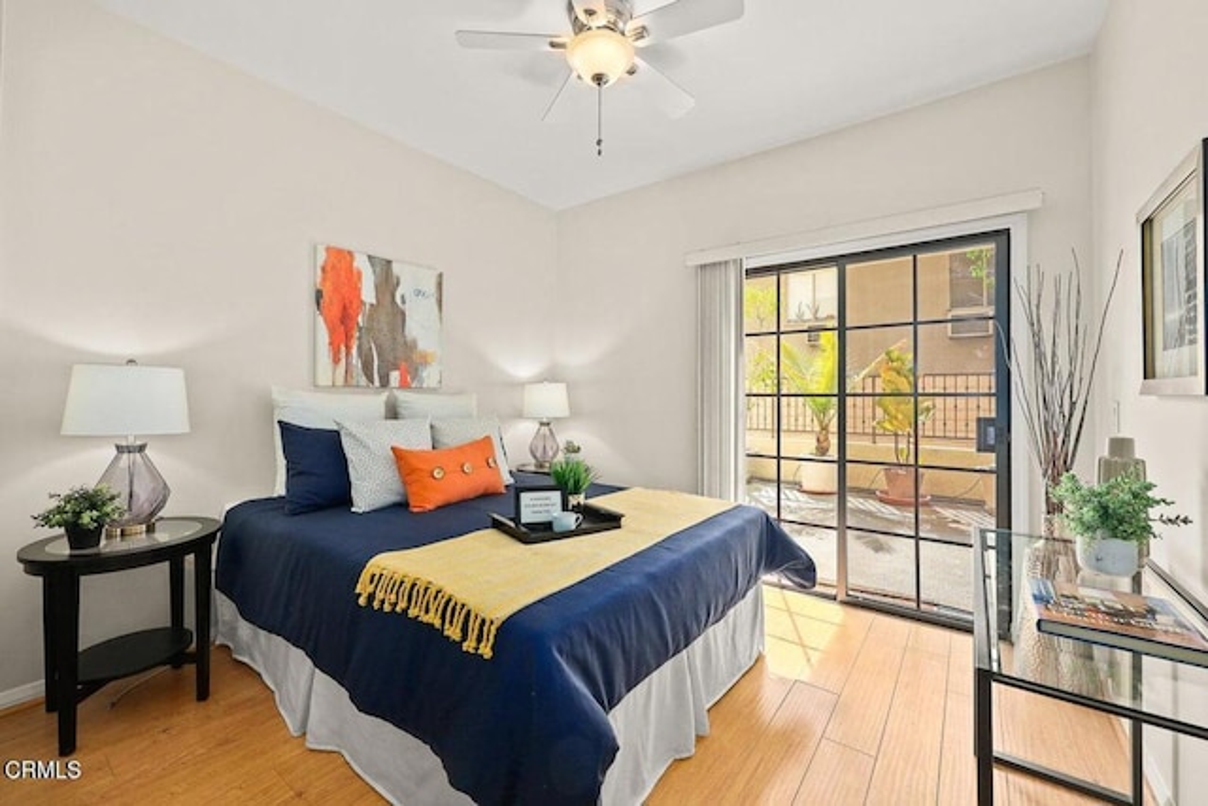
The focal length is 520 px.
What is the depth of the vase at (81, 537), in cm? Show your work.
Opposite edges: (64, 533), (104, 533)
True size ≈ 14.0 cm
Size in the image = 104 - 64 = 40 px
Distance = focal length · true size / size in the image = 520 · 14.0 / 40 = 182.0 cm
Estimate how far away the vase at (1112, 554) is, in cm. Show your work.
Opposite edges: (1077, 553), (1140, 559)
True size ≈ 14.9 cm
Size in the image = √((1140 - 1077)² + (559 - 553)²) = 63 px
Distance = focal length · true size / size in the image = 520 · 14.9 / 63 = 123.0 cm
